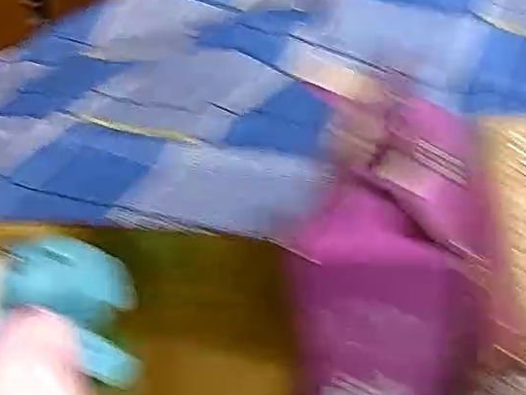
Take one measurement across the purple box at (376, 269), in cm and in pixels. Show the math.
True span ≈ 6.9 cm
Edge pixels: (288, 269), (482, 271)
Span in the image = √((482 - 288)² + (271 - 269)²) = 194 px
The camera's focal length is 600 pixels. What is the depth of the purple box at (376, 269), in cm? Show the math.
Depth = focal length × true span / span in the image = 600 × 6.9 / 194 = 21.3 cm
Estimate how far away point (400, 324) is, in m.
0.223
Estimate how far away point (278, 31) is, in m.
0.631
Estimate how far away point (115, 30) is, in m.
0.736
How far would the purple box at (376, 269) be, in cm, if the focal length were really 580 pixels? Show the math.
Depth = focal length × true span / span in the image = 580 × 6.9 / 194 = 20.6 cm
